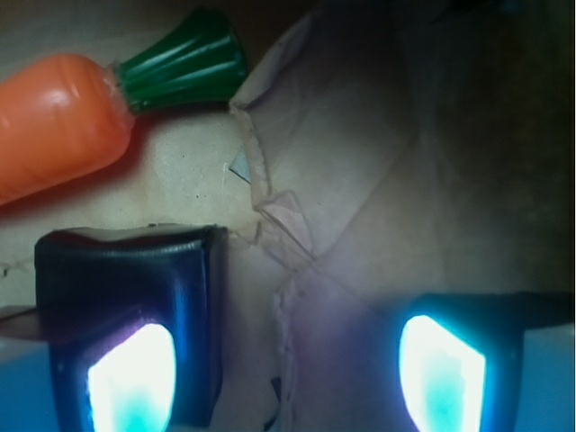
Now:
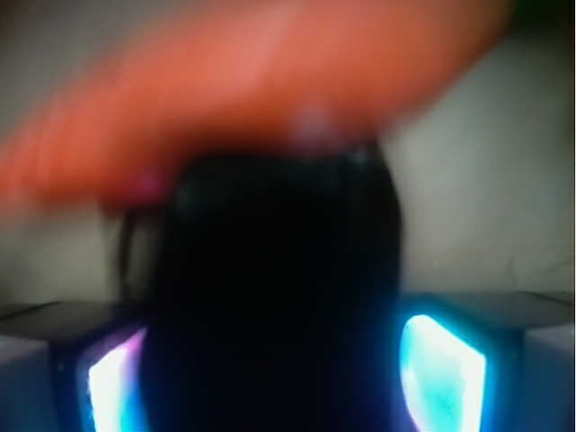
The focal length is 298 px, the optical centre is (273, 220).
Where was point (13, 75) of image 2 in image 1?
out of view
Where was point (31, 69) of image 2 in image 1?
out of view
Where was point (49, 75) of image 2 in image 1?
out of view
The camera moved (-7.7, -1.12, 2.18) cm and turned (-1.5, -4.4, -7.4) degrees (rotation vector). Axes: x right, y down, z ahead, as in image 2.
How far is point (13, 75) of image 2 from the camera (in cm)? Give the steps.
Match in image 1: out of view, so can't triangulate
Depth by eye ≈ 7.0 cm
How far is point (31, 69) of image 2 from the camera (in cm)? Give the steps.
Match in image 1: out of view, so can't triangulate
Depth by eye ≈ 7.1 cm
